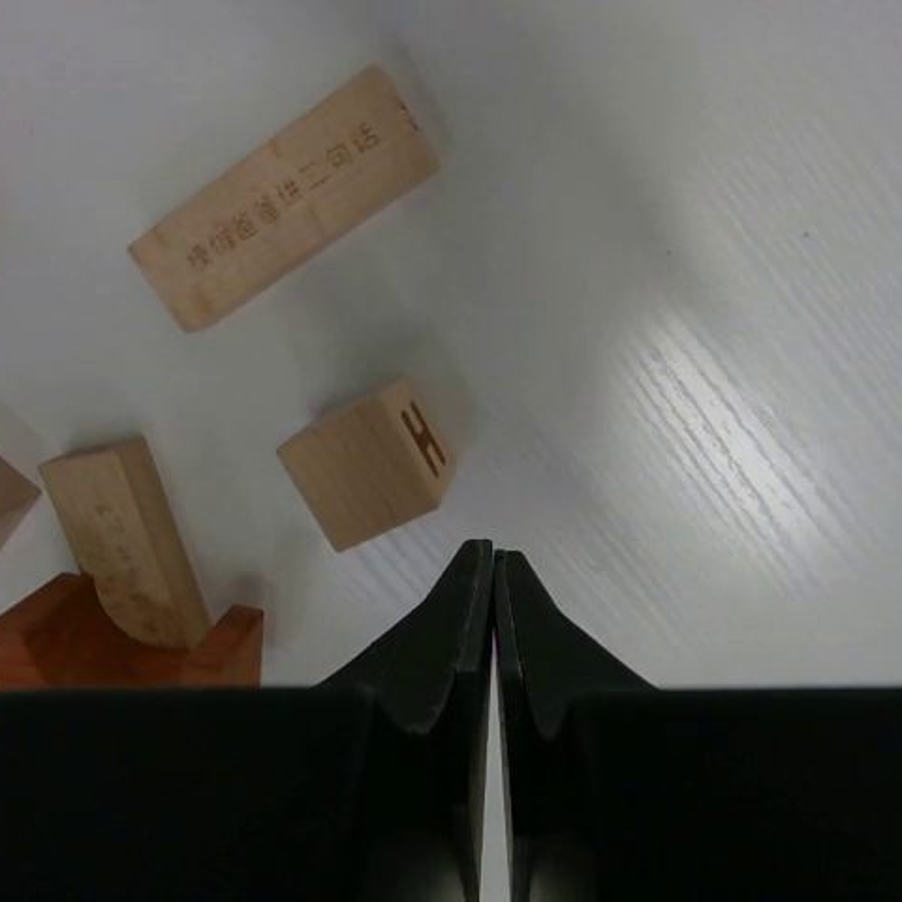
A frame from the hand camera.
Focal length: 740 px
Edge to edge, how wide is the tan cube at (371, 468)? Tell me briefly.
I'd estimate 3.7 centimeters.
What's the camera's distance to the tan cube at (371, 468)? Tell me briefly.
Depth: 17.9 centimeters.
